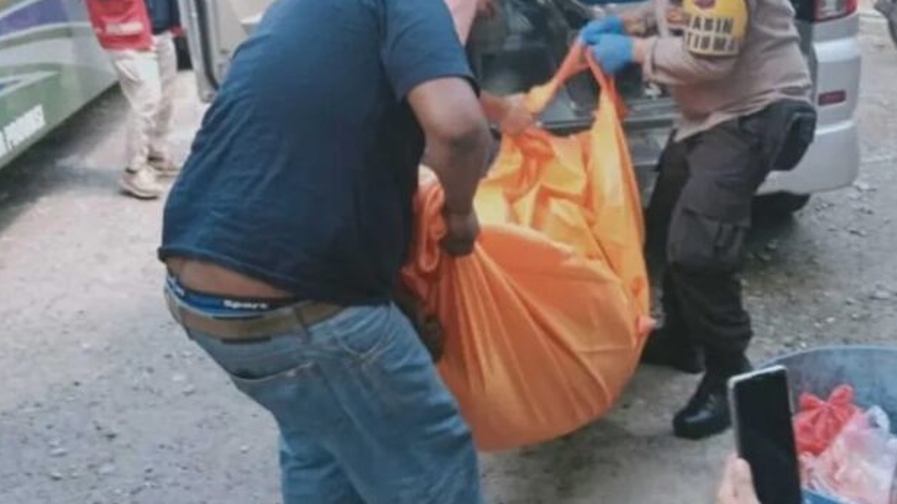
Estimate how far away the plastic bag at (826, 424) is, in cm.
201.8
